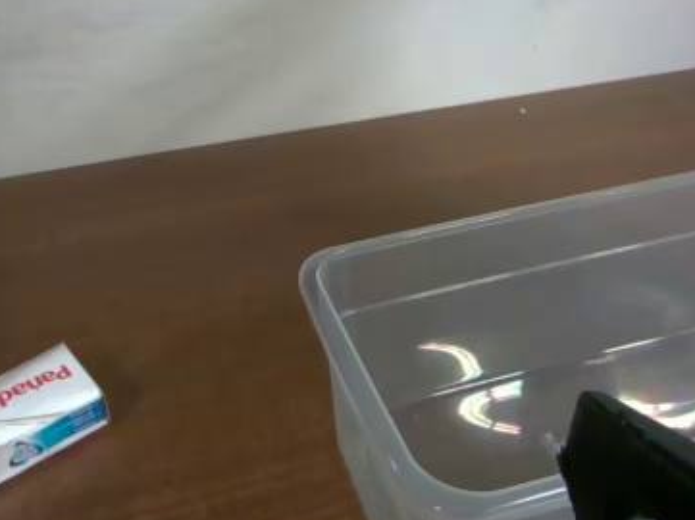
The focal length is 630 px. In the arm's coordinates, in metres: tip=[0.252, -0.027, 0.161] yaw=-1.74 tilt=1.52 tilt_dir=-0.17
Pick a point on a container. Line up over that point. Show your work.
Container: pixel (659, 291)
Where the gripper would land: below the image
Error right in the image ≈ 0.192 m
Error up in the image ≈ 0.193 m
Image right, in the arm's axes = (cos(yaw), sin(yaw)) = (cos(-1.74), sin(-1.74)) = (-0.168, -0.986)
Image up, in the arm's axes = (-sin(yaw), cos(yaw)) = (0.986, -0.168)
Move = error right · image right + error up · image up = 0.192 · (-0.168, -0.986) + 0.193 · (0.986, -0.168) = (0.158, -0.222) m
Goal = tip + move = (0.252, -0.027) + (0.158, -0.222) = (0.410, -0.249) m
Length of the move = √(0.158² + (-0.222)²) = 0.272 m
Lined up to begin with (within 0.02 m)? 0.272 ≥ 0.02, so no
